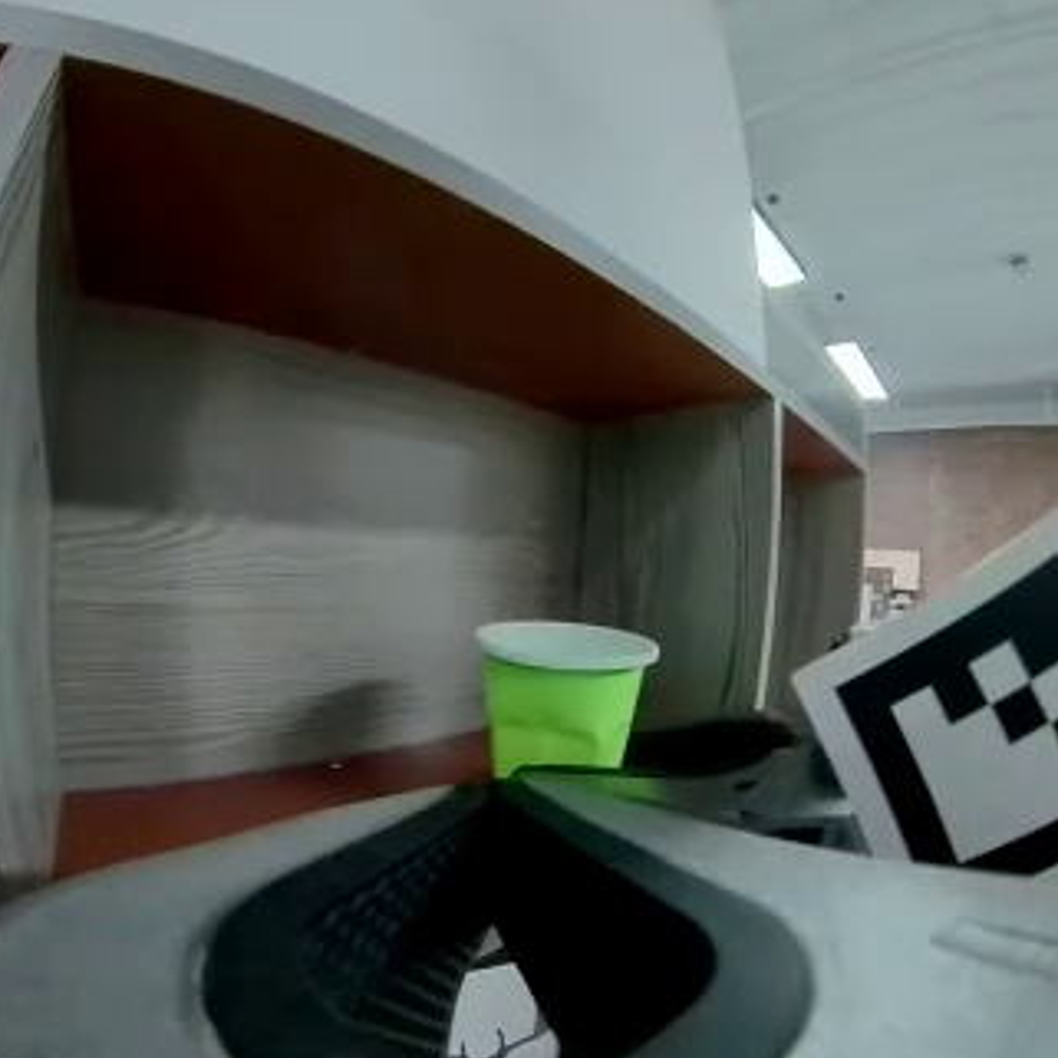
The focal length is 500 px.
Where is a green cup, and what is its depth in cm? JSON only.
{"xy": [568, 690], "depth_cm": 16.8}
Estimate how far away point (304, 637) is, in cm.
22.0
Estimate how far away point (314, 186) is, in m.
0.11
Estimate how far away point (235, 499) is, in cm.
20.0
